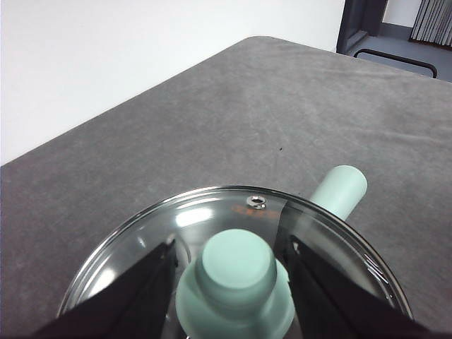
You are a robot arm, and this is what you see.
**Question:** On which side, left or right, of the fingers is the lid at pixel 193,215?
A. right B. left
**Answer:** B.

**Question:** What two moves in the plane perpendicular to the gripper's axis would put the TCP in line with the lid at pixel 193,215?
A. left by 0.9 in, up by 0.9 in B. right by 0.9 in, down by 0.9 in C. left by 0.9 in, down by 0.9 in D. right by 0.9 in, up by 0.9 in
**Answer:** C.

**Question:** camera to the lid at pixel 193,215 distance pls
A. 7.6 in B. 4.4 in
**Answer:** A.

